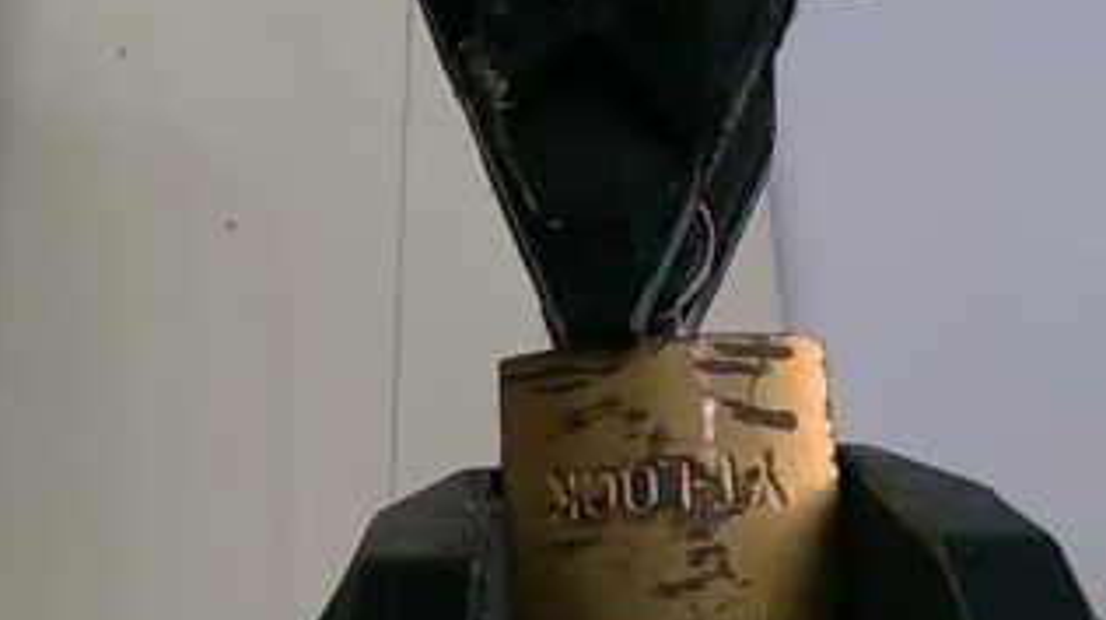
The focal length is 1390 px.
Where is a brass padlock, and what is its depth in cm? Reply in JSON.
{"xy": [666, 467], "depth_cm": 9.3}
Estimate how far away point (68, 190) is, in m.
0.270
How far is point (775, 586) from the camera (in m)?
0.091
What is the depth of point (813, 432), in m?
0.096
